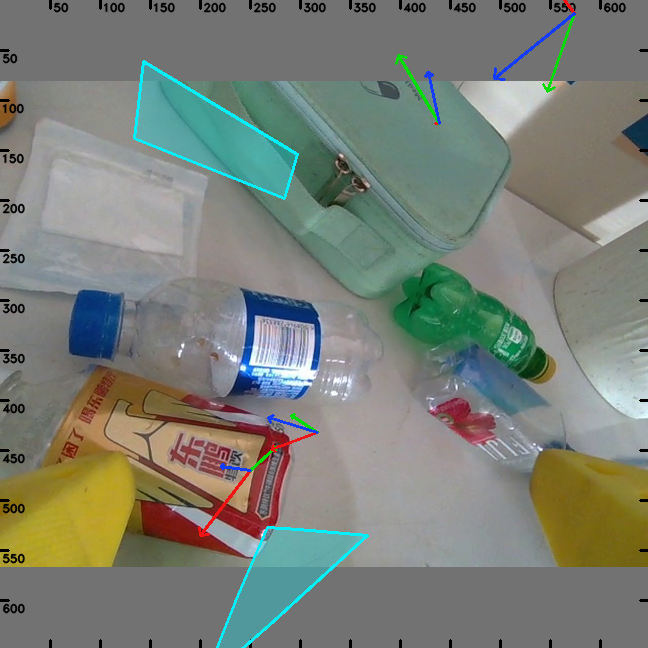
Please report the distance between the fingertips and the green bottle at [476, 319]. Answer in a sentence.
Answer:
The separation between the fingertips and the green bottle at [476, 319] measures 24.2 centimeters.
